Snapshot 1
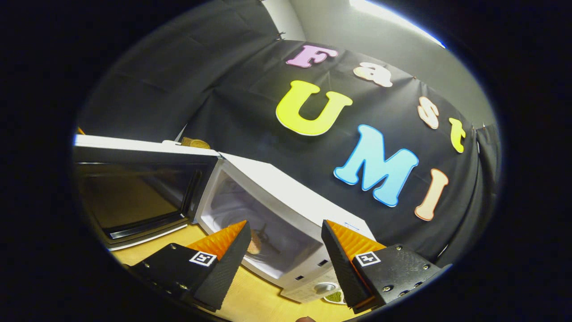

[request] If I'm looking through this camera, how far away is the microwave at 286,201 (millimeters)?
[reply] 219 mm
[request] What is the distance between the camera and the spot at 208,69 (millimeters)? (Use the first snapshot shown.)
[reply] 691 mm
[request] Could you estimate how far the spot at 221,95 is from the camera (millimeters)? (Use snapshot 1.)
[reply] 719 mm
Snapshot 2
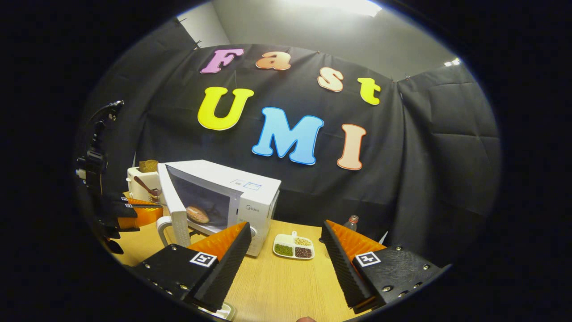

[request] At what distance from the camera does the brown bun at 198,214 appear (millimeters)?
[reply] 381 mm
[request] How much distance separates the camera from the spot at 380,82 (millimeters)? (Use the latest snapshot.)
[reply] 734 mm
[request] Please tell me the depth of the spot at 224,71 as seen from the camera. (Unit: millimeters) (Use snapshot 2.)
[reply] 715 mm
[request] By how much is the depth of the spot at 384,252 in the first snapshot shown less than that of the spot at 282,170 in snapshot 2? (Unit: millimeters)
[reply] 684 mm
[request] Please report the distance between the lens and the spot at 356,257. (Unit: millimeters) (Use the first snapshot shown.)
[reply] 64 mm
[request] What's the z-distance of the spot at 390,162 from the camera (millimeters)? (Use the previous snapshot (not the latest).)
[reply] 500 mm
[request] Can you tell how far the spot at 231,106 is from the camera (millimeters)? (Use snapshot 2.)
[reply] 729 mm
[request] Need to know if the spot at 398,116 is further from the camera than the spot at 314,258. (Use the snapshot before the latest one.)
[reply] yes
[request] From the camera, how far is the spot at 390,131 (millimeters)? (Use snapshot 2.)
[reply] 712 mm
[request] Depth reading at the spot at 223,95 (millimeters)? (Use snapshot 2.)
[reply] 726 mm
